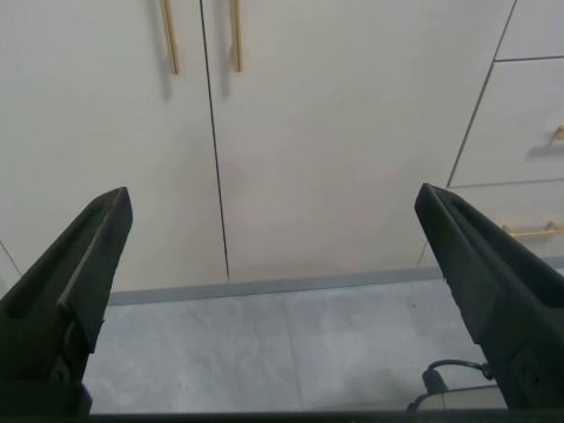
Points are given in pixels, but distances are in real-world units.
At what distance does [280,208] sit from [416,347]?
1.400 feet

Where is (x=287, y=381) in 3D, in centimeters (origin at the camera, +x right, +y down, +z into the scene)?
(0.8, 33.4, 75.4)

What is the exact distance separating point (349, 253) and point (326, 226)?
0.324 feet

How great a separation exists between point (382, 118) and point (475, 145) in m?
0.178

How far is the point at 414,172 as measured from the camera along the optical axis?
0.677 meters

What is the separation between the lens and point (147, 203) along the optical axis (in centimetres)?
63.7

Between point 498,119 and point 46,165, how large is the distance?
0.708 m

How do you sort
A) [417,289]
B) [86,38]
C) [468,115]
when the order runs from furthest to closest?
[417,289]
[468,115]
[86,38]

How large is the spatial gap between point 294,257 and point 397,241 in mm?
208

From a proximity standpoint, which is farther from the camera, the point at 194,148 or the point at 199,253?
the point at 199,253

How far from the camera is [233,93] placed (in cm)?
53.5

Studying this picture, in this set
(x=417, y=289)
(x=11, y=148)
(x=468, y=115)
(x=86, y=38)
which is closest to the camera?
(x=86, y=38)

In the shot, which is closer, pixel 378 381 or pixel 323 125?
pixel 323 125

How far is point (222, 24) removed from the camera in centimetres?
47.5

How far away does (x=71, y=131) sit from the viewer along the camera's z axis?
53.2cm

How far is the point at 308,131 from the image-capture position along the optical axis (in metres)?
0.593

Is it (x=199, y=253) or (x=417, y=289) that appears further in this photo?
(x=417, y=289)

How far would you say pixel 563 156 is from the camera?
0.704 meters

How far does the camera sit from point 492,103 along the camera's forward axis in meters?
0.613

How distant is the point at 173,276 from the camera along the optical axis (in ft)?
2.508

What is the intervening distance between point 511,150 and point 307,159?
0.348 metres

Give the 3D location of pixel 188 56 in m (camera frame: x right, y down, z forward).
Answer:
(-0.123, -0.202, 0.493)

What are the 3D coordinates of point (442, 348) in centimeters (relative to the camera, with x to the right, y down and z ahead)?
(33.0, 28.4, 82.3)
